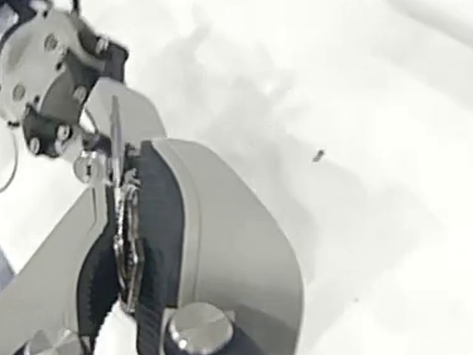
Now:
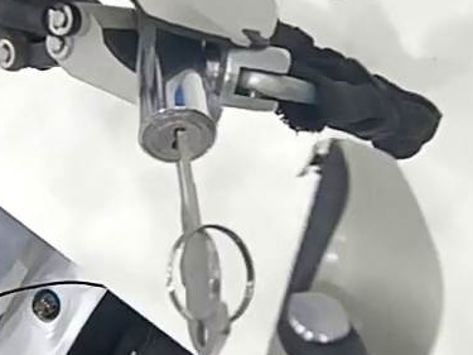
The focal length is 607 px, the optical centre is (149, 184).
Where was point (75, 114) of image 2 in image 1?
hidden
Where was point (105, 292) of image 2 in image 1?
out of view
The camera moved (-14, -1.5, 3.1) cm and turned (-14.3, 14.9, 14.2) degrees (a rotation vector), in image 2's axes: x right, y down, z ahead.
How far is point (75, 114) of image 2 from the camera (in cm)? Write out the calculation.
Match in image 1: hidden, so can't triangulate
Estimated depth ≈ 51.2 cm
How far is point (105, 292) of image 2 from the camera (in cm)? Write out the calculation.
Match in image 1: out of view, so can't triangulate
Estimated depth ≈ 82.7 cm
